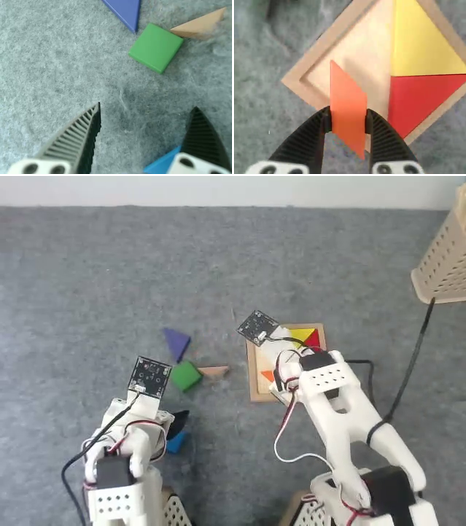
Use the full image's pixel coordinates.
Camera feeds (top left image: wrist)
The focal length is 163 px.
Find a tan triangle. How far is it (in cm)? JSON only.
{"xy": [201, 25], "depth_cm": 13.8}
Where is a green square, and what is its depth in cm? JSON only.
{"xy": [156, 47], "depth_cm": 14.3}
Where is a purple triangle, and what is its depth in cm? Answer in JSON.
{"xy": [125, 10], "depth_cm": 15.7}
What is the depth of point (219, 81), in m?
0.135
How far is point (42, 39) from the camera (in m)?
0.188
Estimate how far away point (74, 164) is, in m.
0.075
